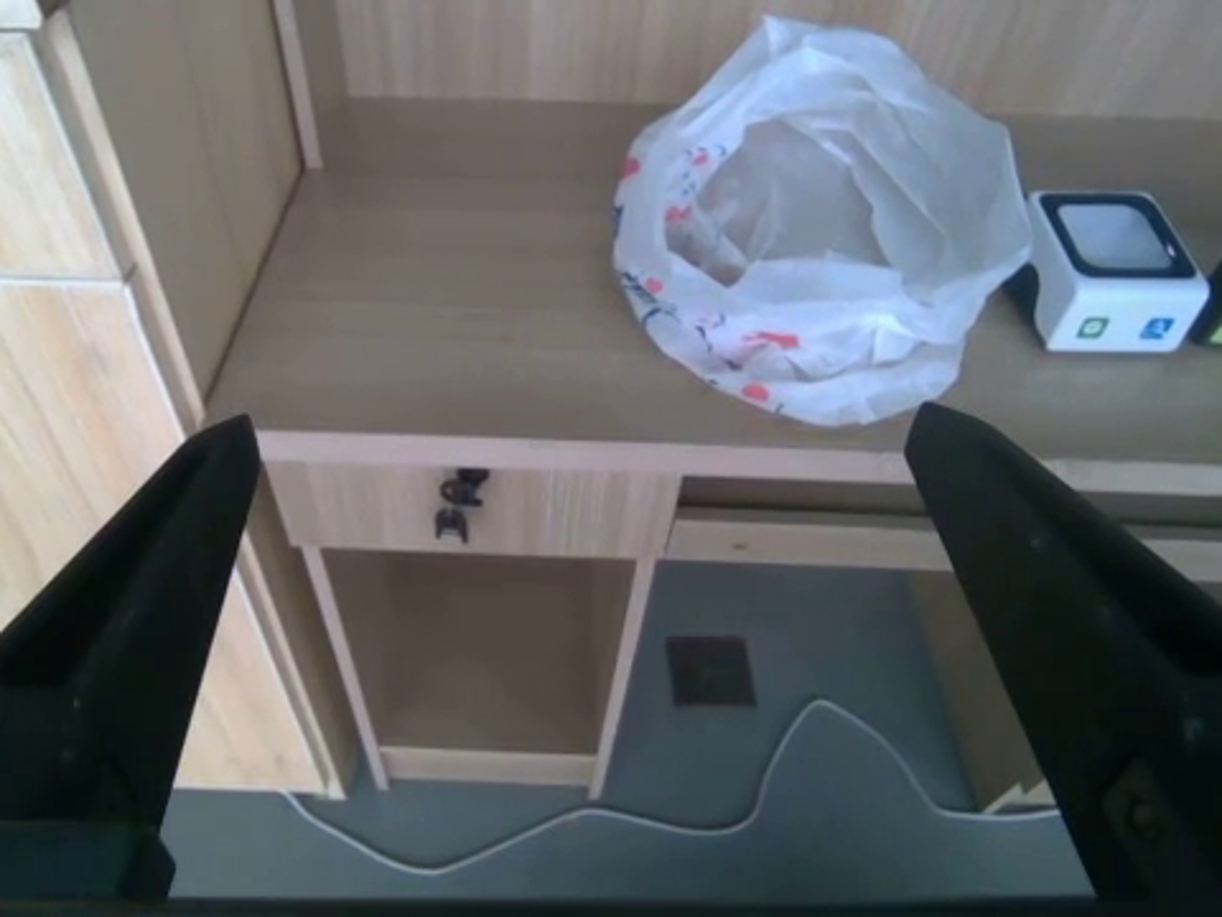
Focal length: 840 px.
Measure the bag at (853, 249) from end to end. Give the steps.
Actual size ≈ 26.3 cm
Edges: (664, 118), (969, 330)
Size in pixels = sqrt((969 - 664)^2 + (330 - 118)^2) = 371 px
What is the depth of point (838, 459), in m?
0.533
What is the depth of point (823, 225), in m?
0.670
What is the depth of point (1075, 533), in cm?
9.7
